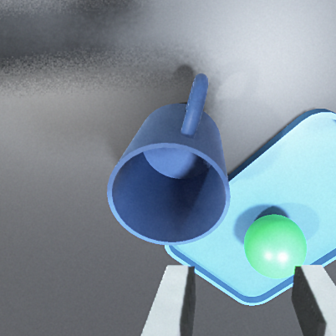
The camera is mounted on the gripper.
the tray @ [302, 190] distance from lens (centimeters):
27
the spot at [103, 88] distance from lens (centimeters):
25
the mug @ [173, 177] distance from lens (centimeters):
28
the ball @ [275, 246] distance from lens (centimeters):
24
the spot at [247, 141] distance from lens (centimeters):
26
